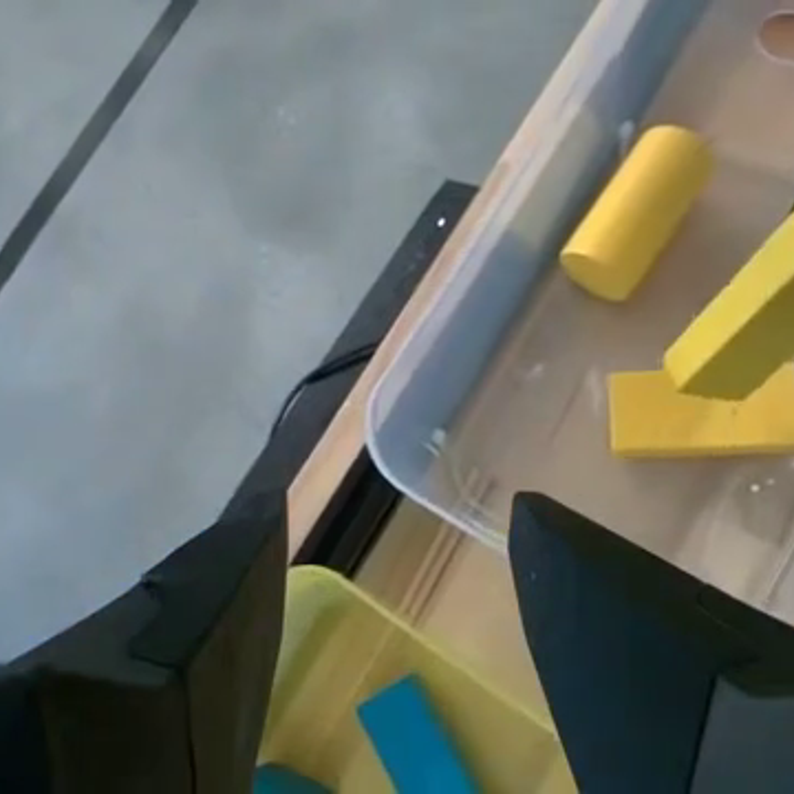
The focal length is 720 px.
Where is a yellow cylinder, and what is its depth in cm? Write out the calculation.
Position in the image: (634, 208)
Endpoints: (605, 187), (673, 234)
Span in pixels = √((673 - 605)² + (234 - 187)²) = 83 px
Real span ≈ 3.1 cm
Distance = focal length × real span / span in pixels = 720 × 3.1 / 83 = 26.9 cm
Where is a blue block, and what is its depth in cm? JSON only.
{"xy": [406, 728], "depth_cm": 24.5}
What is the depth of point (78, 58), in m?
1.754
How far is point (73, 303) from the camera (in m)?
1.525
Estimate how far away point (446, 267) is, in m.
0.292
